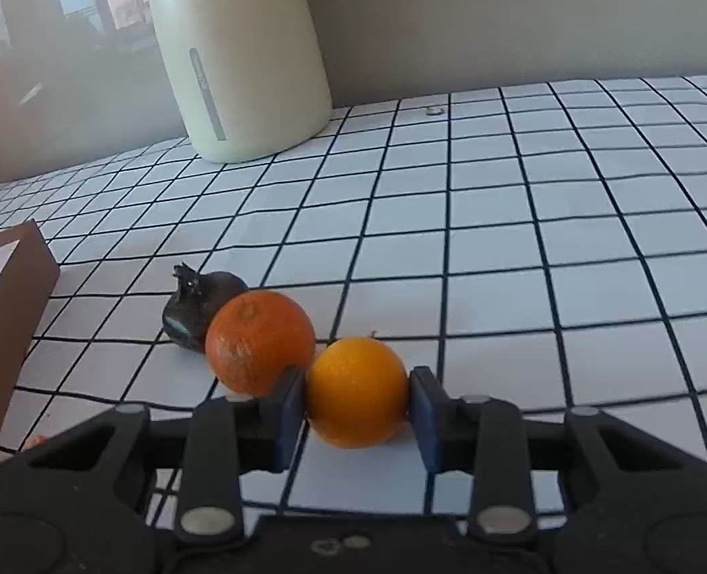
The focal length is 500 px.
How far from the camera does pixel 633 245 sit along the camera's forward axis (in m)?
0.22

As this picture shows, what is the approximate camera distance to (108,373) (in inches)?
8.99

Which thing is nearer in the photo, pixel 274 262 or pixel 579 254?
pixel 579 254

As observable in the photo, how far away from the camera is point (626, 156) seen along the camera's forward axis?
283 millimetres

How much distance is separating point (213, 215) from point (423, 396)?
0.865ft

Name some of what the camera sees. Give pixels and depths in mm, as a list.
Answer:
- checked worktop (639, 273): 201 mm
- yellow-orange fruit (357, 391): 130 mm

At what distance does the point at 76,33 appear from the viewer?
469 millimetres

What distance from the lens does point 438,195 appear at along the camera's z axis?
0.29m

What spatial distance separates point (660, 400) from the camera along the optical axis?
15.0cm

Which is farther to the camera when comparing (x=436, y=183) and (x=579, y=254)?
(x=436, y=183)

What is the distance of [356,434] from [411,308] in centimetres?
9.8

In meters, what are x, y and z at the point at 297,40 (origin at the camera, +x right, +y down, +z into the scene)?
(-0.045, -0.195, 0.365)

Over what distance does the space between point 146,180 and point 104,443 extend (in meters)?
0.40

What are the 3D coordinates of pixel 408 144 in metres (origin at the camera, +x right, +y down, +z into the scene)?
(0.041, -0.106, 0.363)

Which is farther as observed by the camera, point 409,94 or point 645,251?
point 409,94

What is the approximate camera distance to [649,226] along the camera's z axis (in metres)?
0.22

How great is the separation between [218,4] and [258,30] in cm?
3.8

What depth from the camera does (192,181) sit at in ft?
1.32
